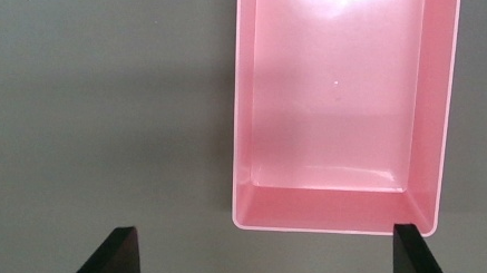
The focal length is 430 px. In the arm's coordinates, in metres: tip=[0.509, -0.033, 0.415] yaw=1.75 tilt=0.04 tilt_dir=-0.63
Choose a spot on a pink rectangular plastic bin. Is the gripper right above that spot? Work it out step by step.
Pink rectangular plastic bin: at (348, 35)
Going straight down, the gripper lands at: (293, 74)
Gap right in the picture: about 0.072 m
Gap up in the picture: about 0.052 m
Picture right, in the arm's axes = (cos(yaw), sin(yaw)) = (cos(1.75), sin(1.75)) = (-0.178, 0.984)
Picture up, in the arm's axes = (-sin(yaw), cos(yaw)) = (-0.984, -0.178)
Move = gap right * picture right + gap up * picture up = 0.072 * (-0.178, 0.984) + 0.052 * (-0.984, -0.178) = (-0.064, 0.062) m
New position = tip + move = (0.509, -0.033) + (-0.064, 0.062) = (0.445, 0.029) m
Distance to move = sqrt((-0.064)^2 + 0.062^2) = 0.089 m
Lined up (within 0.02 m)? 0.089 >= 0.02, so no
